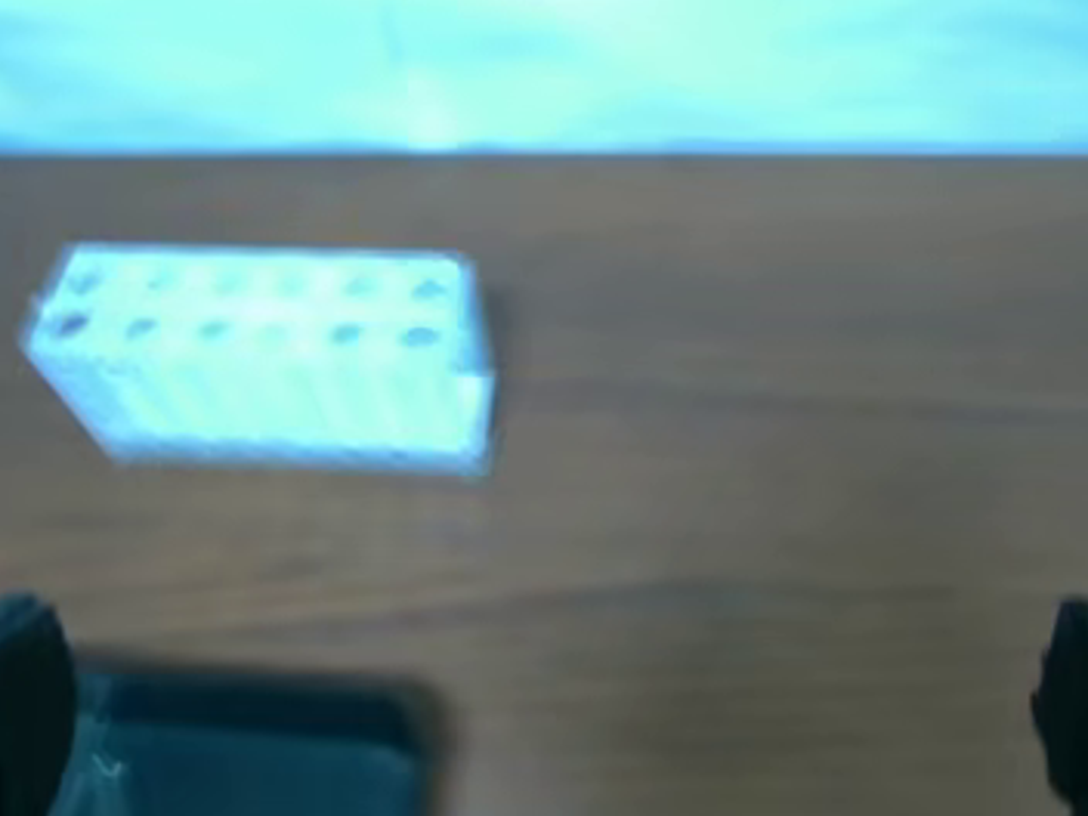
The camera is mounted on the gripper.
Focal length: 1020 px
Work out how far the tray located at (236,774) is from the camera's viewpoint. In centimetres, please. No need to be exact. Depth: 39 cm.
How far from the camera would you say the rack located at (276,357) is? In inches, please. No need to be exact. Roughly 17 in.
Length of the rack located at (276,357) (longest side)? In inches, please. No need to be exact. That's around 8 in.
